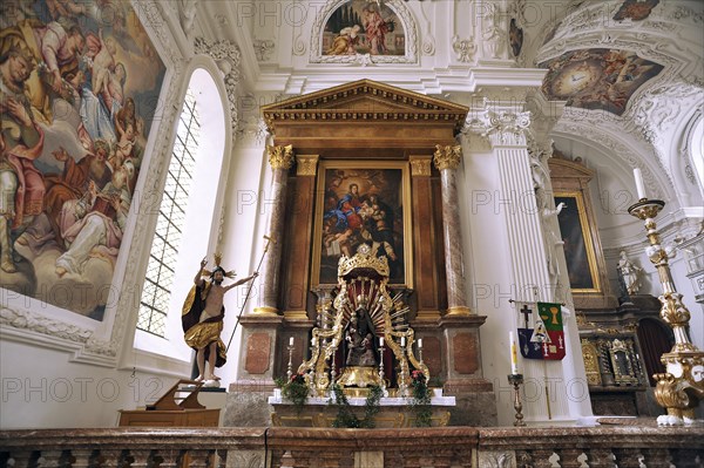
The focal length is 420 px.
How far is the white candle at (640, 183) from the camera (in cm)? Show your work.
Opposite edges: (636, 167), (642, 199)
Physical size ≈ 24.9 cm
Size in the image = √((642 − 636)² + (199 − 167)²) = 33 px
Depth = focal length × physical size ÷ size in the image = 420 × 24.9 ÷ 33 = 316.9 cm
